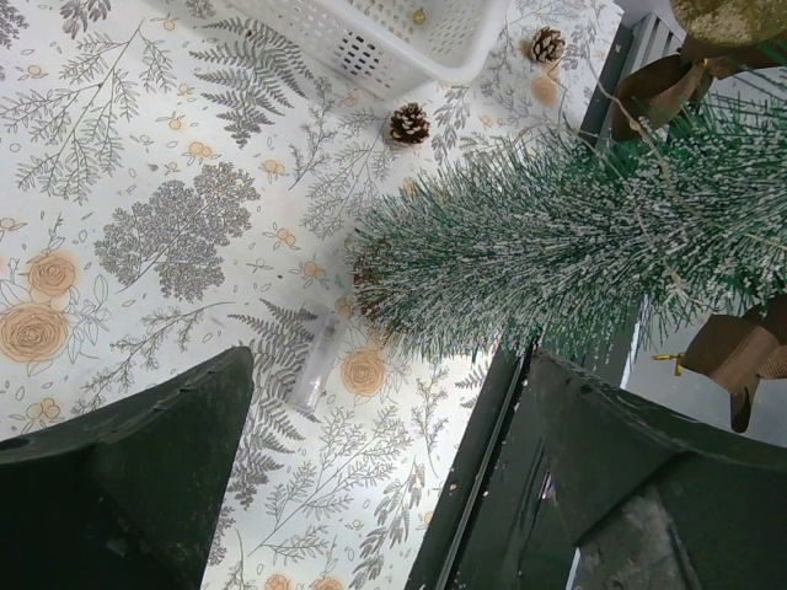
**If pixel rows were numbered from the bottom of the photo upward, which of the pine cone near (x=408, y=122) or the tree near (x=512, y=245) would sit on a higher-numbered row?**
The pine cone.

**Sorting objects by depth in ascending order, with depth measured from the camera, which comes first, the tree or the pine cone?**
The tree.

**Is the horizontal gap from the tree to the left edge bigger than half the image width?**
Yes.

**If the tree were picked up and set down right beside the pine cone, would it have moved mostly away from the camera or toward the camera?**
Away from the camera.

